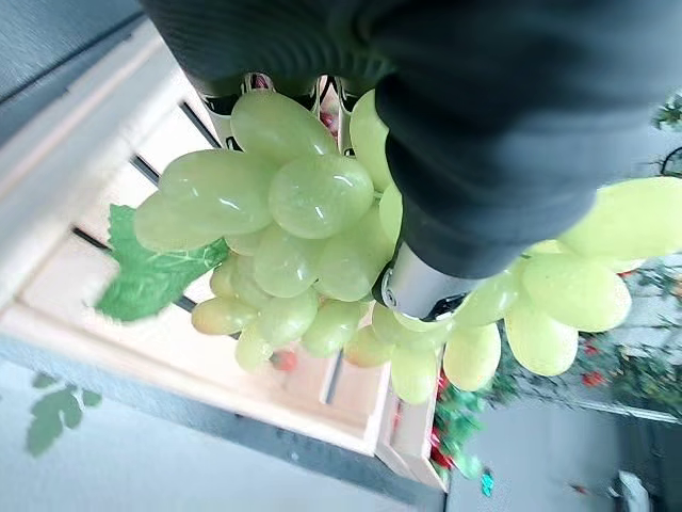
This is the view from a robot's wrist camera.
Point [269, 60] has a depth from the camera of 8 centimeters.
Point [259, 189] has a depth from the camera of 10 centimeters.
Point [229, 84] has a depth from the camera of 10 centimeters.
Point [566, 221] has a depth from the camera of 6 centimeters.
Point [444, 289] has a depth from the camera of 8 centimeters.
